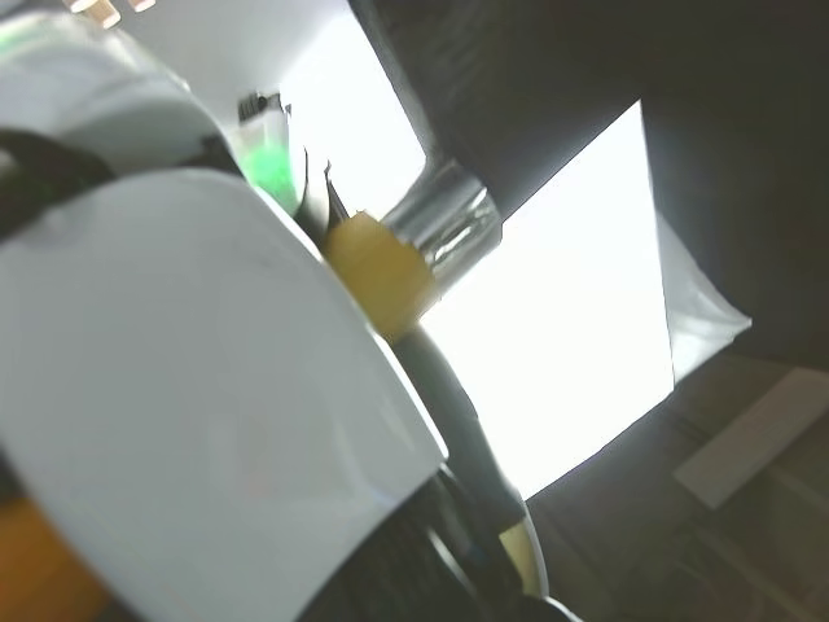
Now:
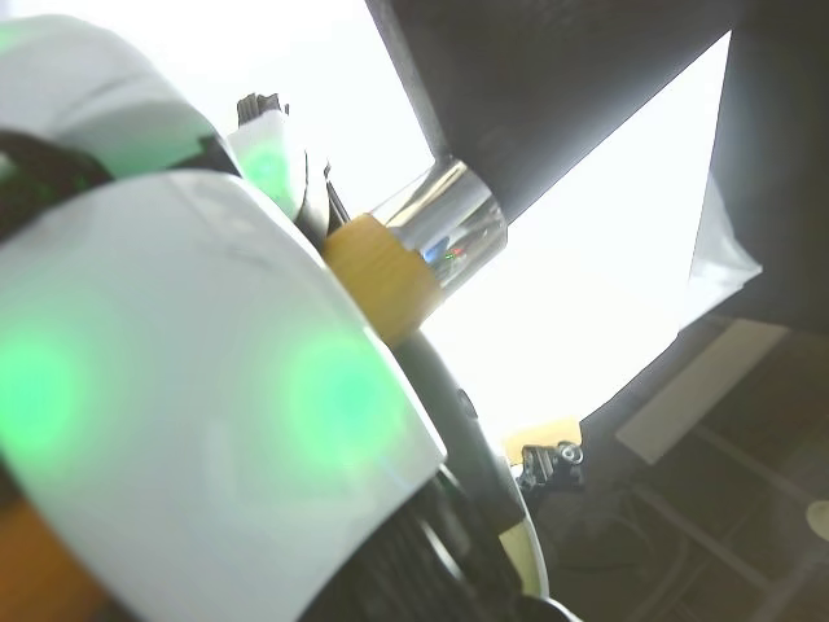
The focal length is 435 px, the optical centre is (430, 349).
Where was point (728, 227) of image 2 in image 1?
[705, 283]
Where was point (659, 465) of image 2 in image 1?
[723, 510]
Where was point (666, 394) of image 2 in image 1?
[731, 432]
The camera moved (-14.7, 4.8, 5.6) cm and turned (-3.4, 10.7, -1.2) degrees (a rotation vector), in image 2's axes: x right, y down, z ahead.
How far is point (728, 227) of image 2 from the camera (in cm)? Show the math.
In image 1: (705, 283)
Lens distortion: too large to triangulate
Depth by eye ≈ 58.6 cm
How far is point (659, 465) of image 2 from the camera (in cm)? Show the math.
In image 1: (723, 510)
Lens distortion: too large to triangulate
Depth by eye ≈ 174.0 cm
